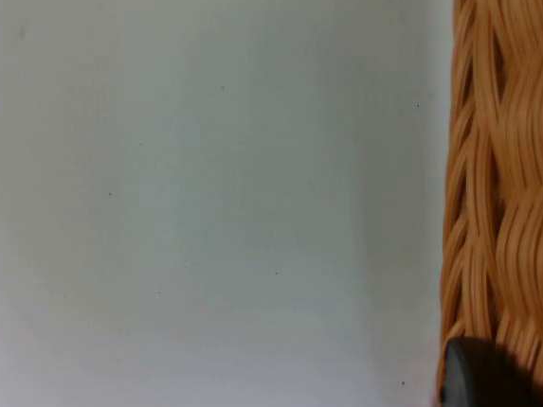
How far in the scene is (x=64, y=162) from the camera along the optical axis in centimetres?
25.2

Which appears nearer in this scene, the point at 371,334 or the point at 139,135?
the point at 139,135

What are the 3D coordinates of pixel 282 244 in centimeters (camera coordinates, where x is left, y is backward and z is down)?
(-0.6, -29.1, 2.1)

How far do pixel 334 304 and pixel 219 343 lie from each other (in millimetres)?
64

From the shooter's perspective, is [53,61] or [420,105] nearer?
[53,61]

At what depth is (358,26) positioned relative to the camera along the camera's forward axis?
310mm

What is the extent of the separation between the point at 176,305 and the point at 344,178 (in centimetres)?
10.8

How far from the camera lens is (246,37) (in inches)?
11.22

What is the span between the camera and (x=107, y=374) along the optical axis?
0.842 ft

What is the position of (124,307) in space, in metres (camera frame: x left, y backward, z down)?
(0.065, -0.260, 0.046)

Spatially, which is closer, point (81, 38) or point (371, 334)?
point (81, 38)

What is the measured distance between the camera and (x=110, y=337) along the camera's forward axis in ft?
0.844

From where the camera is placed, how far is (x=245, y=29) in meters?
0.285

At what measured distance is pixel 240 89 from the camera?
0.283 m

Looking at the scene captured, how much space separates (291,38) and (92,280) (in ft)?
0.496

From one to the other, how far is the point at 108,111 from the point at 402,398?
214mm

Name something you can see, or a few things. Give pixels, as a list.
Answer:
- basket [513,198]

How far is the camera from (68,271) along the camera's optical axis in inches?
9.89
